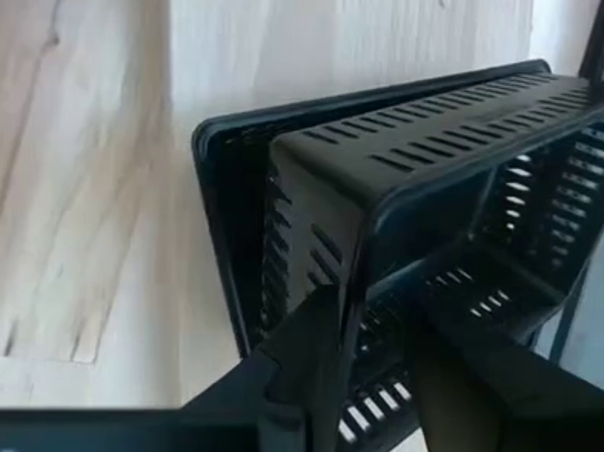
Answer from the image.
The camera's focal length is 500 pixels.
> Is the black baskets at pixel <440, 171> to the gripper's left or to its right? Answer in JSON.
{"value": "right"}
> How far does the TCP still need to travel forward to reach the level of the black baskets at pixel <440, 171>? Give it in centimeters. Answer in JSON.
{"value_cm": 1.2}
